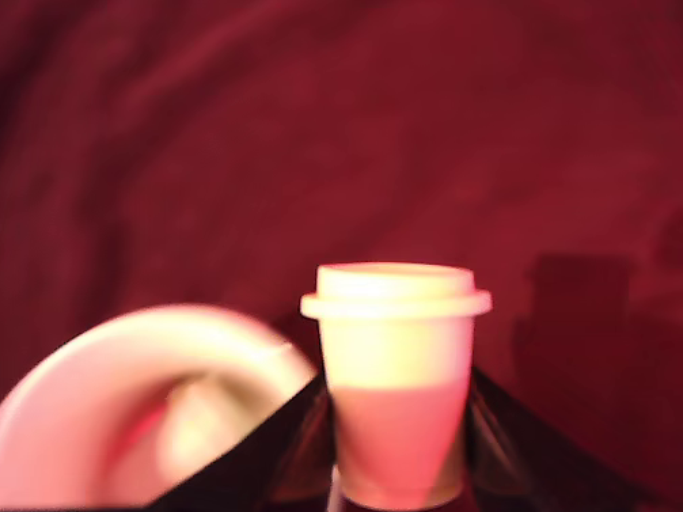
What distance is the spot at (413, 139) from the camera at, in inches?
Roughly 10.3 in

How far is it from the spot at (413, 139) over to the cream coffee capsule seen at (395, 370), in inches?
Roughly 6.9 in

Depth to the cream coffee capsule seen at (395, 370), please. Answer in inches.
Roughly 4.1 in

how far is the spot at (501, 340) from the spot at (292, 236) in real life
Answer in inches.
Roughly 3.6 in

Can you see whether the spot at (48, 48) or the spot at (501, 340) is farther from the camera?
The spot at (48, 48)

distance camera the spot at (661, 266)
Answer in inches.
Roughly 9.5 in

